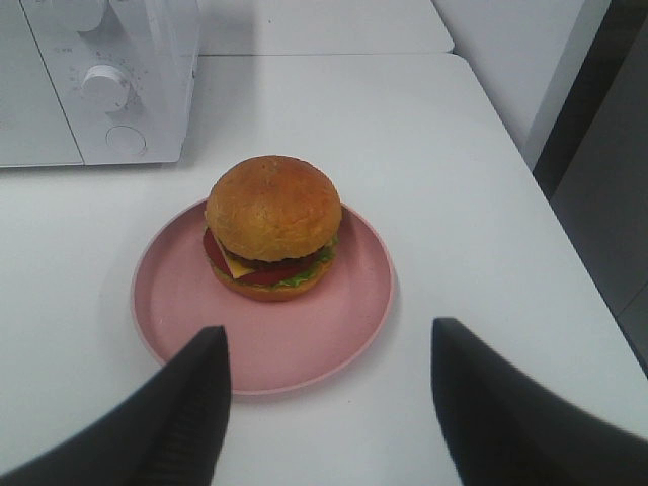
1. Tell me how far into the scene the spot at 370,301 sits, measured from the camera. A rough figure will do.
41 centimetres
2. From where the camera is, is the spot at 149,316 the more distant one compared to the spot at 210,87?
no
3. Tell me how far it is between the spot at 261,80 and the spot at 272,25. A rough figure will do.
15 centimetres
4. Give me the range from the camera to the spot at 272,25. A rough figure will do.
77 centimetres
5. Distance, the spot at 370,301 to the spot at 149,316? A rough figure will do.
17 centimetres
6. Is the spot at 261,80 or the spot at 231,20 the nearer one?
the spot at 261,80
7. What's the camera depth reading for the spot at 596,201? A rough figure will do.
74 centimetres
